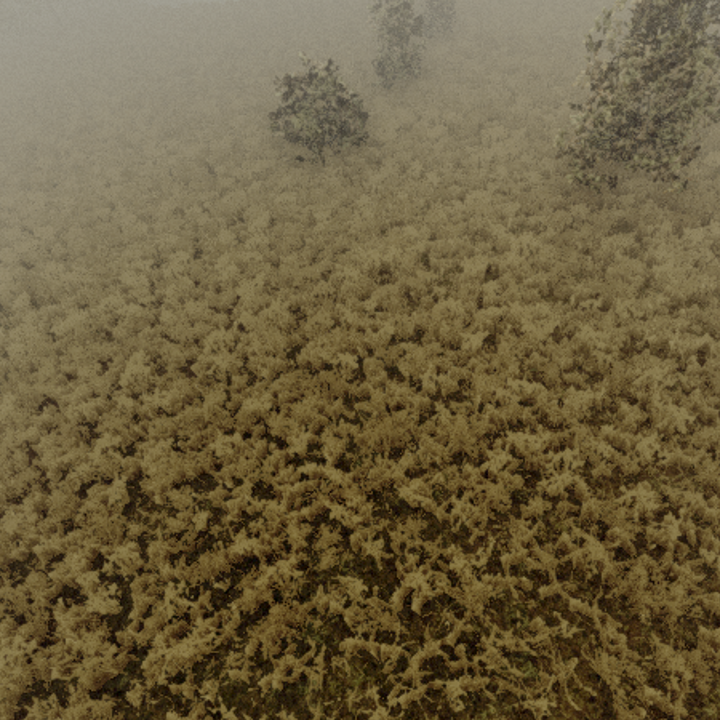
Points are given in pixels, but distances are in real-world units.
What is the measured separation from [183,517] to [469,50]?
2331 centimetres

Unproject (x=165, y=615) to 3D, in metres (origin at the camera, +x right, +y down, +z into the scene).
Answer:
(-2.69, 3.50, 7.32)

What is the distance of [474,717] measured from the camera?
6.28 m

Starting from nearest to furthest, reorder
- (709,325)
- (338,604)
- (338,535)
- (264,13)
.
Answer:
(338,604)
(338,535)
(709,325)
(264,13)

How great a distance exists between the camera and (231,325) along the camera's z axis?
11.9 m

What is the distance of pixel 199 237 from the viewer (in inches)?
576

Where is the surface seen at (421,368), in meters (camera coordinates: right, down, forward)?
(1.17, 0.14, 9.75)

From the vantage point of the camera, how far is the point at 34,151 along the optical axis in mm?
20353

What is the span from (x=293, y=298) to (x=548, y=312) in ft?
18.2

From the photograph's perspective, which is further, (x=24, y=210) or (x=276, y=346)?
(x=24, y=210)

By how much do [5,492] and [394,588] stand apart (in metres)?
7.05

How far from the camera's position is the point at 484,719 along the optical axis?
20.5ft

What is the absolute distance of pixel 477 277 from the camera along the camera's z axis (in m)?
11.3

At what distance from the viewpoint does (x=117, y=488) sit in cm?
877

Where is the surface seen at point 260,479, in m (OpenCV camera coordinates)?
(-1.71, 2.01, 8.92)

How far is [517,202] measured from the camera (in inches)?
510

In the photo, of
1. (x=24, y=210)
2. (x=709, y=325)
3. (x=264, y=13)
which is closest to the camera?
(x=709, y=325)

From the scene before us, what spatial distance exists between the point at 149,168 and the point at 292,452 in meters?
13.7

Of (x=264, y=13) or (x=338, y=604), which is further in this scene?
(x=264, y=13)

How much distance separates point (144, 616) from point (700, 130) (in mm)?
18162

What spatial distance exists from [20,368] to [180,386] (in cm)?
446

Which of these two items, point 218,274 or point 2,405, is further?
point 218,274

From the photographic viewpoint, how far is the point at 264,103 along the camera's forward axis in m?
21.4
